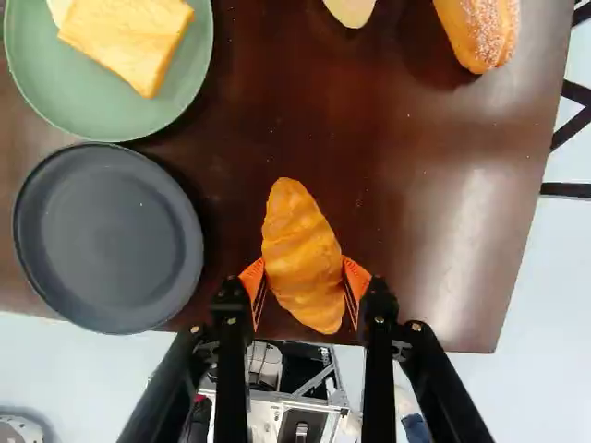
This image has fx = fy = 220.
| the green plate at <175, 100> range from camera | 25.7 centimetres |
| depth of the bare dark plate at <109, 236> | 29.0 centimetres |
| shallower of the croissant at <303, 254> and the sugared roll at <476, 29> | the croissant |
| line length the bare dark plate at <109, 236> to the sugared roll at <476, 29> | 50.0 centimetres |
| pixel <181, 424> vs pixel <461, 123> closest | pixel <181, 424> |
